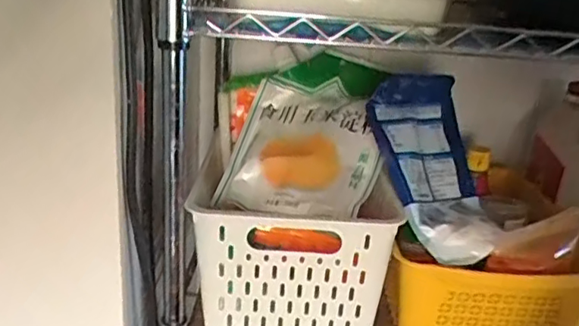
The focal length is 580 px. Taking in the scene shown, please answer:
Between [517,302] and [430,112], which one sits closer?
[517,302]

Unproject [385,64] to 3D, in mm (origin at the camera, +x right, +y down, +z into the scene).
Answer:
(107, -109, 650)

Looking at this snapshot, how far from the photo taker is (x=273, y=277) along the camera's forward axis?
1.637 ft

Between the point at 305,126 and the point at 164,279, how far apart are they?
9.09 inches

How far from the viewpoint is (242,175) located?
596 mm

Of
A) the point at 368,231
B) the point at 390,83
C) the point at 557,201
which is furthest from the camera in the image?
the point at 557,201

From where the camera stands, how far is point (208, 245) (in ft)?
1.608

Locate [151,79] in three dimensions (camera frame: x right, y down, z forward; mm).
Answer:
(-108, -65, 456)

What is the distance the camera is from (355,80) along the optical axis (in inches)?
28.25

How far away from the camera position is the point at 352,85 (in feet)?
2.387

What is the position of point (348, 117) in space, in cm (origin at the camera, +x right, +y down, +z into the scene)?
(6.4, -4.9, 63.5)

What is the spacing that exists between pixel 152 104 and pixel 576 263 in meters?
0.379

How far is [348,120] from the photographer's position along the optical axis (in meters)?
0.633

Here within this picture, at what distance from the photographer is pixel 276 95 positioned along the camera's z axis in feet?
2.225

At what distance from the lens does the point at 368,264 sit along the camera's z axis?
1.609 feet

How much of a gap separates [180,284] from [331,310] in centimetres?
13.4

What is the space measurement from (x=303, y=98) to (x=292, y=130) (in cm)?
5.6

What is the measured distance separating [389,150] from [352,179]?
85mm

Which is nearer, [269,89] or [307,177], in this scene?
[307,177]

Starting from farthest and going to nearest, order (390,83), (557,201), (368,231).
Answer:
1. (557,201)
2. (390,83)
3. (368,231)

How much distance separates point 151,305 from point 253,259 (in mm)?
98

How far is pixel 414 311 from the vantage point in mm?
505

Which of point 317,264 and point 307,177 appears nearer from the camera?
point 317,264
